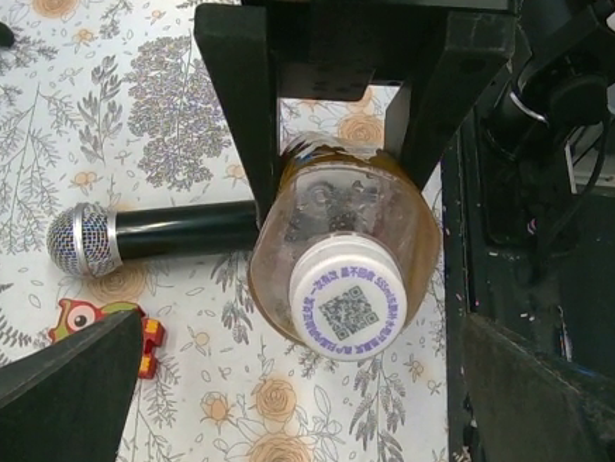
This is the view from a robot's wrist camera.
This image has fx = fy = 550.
Would taping a card over the right half of the image leave the microphone mostly uncovered? yes
If someone said the bottle at column 348, row 247 is nearer the camera than the microphone, would they be wrong or right? right
Knock the cap at column 348, row 290 into the microphone: which way does the microphone go on camera, right or left? left
Would the microphone need a longer hook than the cap at column 348, row 290 to pull it in to the camera? yes
